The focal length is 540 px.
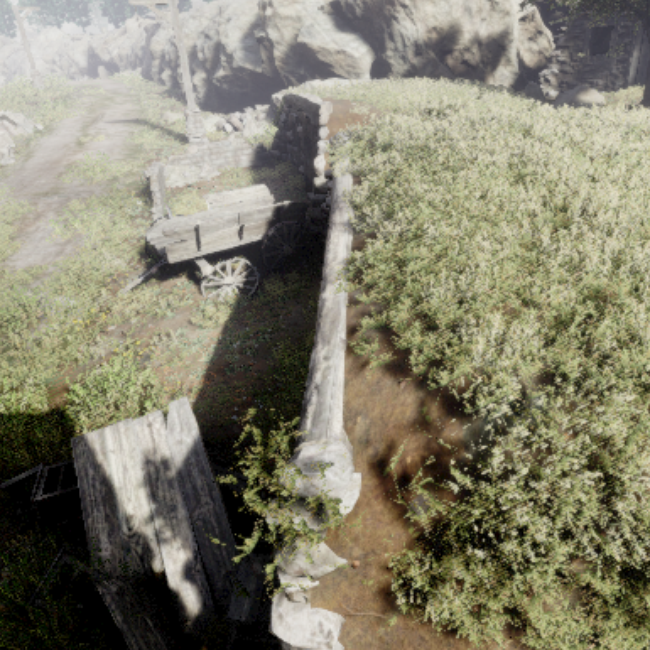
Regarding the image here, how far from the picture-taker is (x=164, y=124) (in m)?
24.1

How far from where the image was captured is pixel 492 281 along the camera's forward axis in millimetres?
4046

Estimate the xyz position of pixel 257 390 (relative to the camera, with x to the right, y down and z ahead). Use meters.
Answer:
(-0.98, 0.99, 8.07)

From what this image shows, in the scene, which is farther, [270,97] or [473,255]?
[270,97]

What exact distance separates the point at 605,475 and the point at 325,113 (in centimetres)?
1066

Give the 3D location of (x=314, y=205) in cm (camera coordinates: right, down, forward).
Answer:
(-19, -263, 1206)

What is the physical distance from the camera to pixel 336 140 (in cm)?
897

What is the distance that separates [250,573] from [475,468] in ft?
10.1

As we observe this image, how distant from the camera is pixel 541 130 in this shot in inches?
264

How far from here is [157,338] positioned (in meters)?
9.52

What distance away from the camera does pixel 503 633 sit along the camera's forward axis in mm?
3185

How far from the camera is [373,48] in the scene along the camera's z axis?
784 inches

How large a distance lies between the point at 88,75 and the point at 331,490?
67567 mm

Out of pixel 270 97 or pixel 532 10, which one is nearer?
pixel 532 10

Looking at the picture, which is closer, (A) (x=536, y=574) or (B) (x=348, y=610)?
(A) (x=536, y=574)

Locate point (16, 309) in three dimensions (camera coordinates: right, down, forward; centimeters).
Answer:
(-531, -24, 968)

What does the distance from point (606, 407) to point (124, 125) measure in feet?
80.3

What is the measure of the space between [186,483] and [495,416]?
4.07 metres

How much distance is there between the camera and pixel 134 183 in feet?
56.0

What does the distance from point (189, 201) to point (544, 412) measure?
543 inches

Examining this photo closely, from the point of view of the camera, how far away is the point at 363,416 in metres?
3.41

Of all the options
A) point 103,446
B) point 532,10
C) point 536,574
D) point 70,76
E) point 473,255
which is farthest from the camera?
point 70,76

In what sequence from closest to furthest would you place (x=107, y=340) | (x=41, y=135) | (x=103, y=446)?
1. (x=103, y=446)
2. (x=107, y=340)
3. (x=41, y=135)
